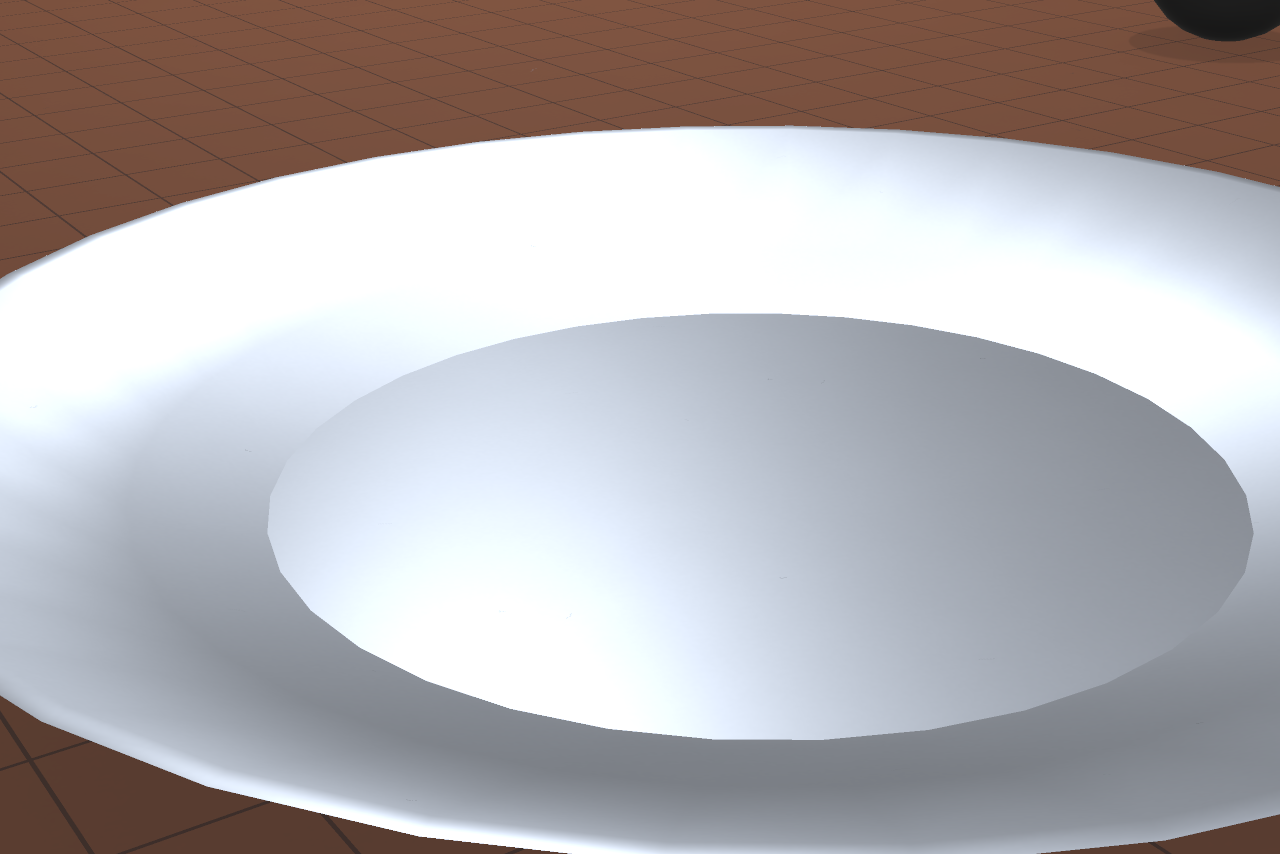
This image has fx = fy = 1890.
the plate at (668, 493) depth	26 centimetres
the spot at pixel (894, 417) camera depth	29 centimetres
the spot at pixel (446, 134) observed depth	46 centimetres
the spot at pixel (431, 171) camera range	35 centimetres
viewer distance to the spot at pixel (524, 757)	19 centimetres
